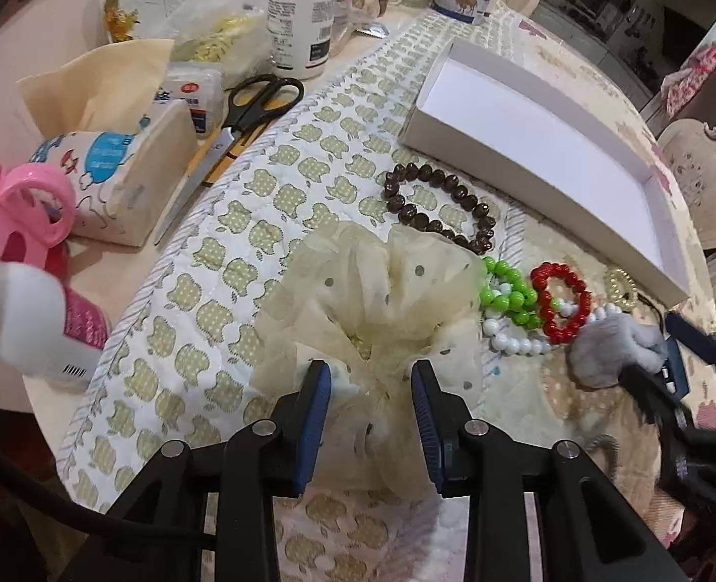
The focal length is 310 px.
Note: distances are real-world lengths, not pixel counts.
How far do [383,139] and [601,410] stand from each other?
25.0 cm

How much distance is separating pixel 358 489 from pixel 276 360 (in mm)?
70

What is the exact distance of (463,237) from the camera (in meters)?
0.17

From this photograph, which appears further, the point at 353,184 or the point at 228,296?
the point at 353,184

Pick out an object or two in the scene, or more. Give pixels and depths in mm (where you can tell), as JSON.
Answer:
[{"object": "cream dotted scrunchie", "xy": [372, 299], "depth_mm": 124}, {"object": "tissue pack", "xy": [120, 173], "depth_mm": 116}, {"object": "white bottle", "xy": [301, 16]}]

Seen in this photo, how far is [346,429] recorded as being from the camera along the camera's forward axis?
0.11 m

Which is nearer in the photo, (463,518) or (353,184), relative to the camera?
(463,518)

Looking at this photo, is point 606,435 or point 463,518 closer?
point 463,518

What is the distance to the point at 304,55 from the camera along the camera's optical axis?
0.647ft

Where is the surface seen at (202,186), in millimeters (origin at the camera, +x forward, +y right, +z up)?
(165, -96, 64)

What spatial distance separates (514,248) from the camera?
188 millimetres

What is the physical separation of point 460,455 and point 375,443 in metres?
0.05

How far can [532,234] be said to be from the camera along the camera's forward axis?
0.644ft

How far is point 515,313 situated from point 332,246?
0.363 ft

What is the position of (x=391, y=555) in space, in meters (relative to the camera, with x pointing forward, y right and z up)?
(0.111, 0.014, -0.130)

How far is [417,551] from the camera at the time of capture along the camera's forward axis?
113 mm

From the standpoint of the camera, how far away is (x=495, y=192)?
0.20 metres

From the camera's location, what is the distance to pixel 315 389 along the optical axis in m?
0.10
